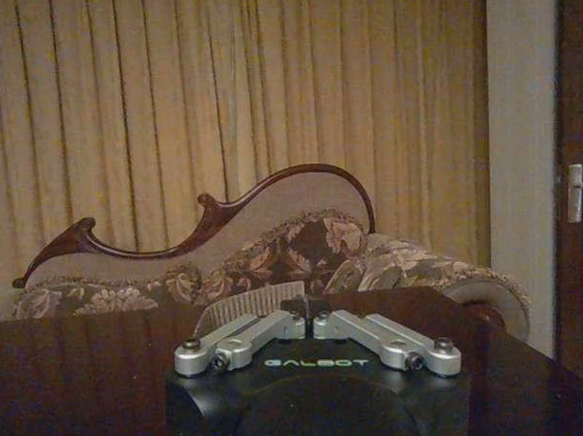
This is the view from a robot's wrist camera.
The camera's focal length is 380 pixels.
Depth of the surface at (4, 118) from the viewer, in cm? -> 212.4cm.
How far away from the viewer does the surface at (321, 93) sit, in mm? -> 2339mm.
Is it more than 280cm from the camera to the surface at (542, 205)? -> Nope.
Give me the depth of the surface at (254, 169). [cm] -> 229.5cm.
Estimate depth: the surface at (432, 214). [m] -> 2.468m.
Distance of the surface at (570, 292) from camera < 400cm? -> Yep.
